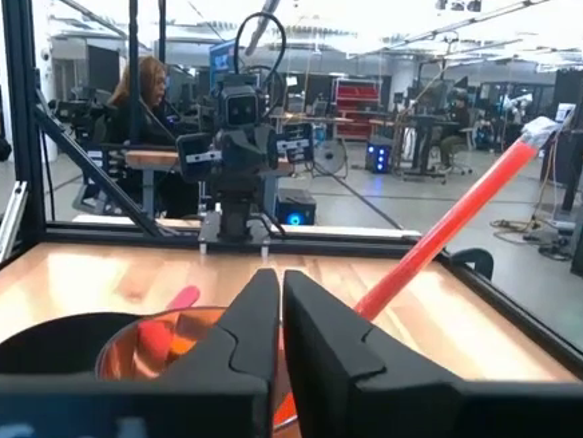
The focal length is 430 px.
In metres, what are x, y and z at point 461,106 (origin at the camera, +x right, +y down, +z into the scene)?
(1.946, -1.300, 5.277)

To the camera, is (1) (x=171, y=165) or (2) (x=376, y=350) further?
(1) (x=171, y=165)

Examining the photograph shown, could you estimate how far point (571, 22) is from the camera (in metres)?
4.690

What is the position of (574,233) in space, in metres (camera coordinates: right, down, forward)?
(2.075, 0.111, 3.464)

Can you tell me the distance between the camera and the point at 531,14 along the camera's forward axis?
4877mm

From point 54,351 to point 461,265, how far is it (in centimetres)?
66.4

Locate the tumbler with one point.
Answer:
(162, 354)

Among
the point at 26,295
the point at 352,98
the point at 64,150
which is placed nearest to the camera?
the point at 26,295

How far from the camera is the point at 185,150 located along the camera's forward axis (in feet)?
1.893

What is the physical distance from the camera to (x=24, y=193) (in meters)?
0.697

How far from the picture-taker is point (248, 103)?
1.964 ft

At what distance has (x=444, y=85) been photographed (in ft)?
17.281

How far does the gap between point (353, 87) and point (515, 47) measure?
175.9cm

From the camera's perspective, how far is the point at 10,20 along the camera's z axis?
63.0 cm

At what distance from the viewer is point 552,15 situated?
4790 mm

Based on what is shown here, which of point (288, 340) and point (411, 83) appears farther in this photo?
point (411, 83)

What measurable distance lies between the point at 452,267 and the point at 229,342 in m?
0.795

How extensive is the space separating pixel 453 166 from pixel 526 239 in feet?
5.695
